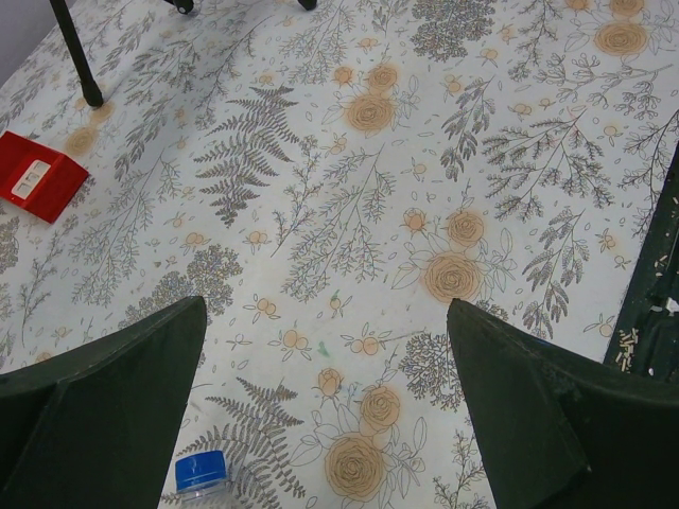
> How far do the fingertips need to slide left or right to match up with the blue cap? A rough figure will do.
Left: 76 mm.
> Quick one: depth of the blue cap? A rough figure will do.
Roughly 251 mm.
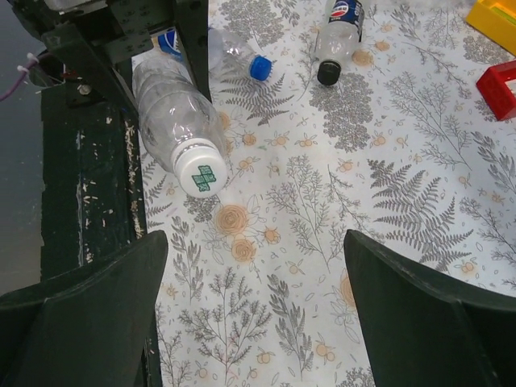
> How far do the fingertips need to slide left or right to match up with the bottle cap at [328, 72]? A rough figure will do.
Right: 94 mm.
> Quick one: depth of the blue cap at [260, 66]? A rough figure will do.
Roughly 427 mm.
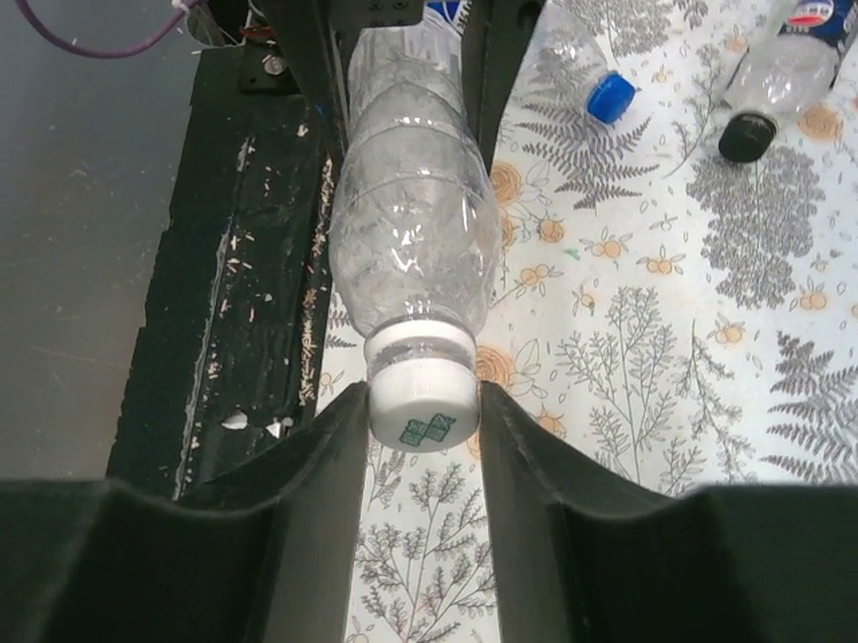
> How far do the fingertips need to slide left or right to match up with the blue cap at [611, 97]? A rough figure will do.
Right: 124 mm.
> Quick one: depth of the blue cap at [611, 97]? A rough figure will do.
Roughly 355 mm.
